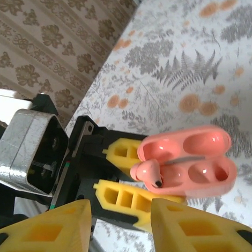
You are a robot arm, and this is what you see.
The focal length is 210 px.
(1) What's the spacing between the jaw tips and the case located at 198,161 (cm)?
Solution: Distance is 6.7 centimetres.
